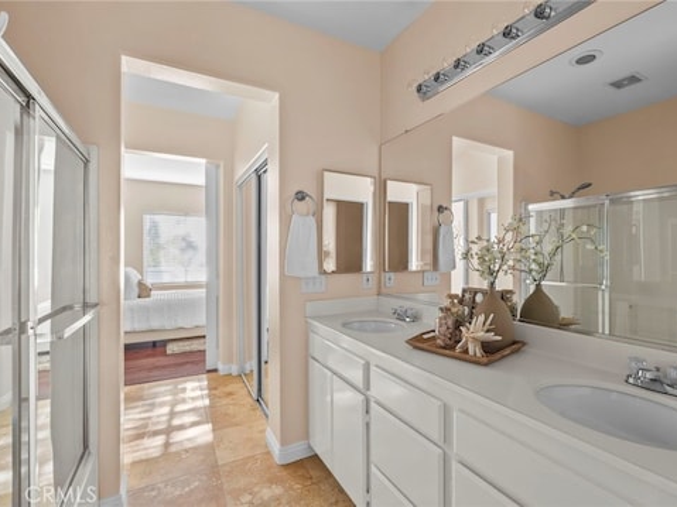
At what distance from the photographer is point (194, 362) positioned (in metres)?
4.18

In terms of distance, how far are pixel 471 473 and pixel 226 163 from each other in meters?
3.51

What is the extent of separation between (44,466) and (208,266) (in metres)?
2.72

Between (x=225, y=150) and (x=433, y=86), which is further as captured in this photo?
(x=225, y=150)

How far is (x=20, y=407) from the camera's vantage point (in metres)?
1.08

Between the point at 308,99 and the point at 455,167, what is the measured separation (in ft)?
3.47

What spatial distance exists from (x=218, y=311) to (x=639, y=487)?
3.70m

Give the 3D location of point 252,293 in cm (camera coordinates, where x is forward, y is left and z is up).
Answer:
(336, 78, -37)

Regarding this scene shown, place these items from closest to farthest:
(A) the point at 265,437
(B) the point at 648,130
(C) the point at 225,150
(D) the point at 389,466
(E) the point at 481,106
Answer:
1. (B) the point at 648,130
2. (D) the point at 389,466
3. (E) the point at 481,106
4. (A) the point at 265,437
5. (C) the point at 225,150

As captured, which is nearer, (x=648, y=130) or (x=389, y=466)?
(x=648, y=130)

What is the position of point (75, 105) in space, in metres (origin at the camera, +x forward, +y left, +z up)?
(1.78, 1.22, 0.70)

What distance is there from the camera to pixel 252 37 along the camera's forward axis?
6.92 ft

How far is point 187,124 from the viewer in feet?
11.5

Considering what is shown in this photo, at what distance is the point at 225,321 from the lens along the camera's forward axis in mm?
3751

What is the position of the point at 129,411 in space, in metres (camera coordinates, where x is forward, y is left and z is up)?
(2.92, 1.61, -1.25)

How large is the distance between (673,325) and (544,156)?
2.51ft

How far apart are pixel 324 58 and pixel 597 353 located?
224 centimetres

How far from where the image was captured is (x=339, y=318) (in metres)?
2.16

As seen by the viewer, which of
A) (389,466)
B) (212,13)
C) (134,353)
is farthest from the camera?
(134,353)

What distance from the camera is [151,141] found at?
11.1 ft

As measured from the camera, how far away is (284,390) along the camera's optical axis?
2.16 metres

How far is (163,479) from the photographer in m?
2.08

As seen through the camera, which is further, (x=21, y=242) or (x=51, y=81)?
(x=51, y=81)
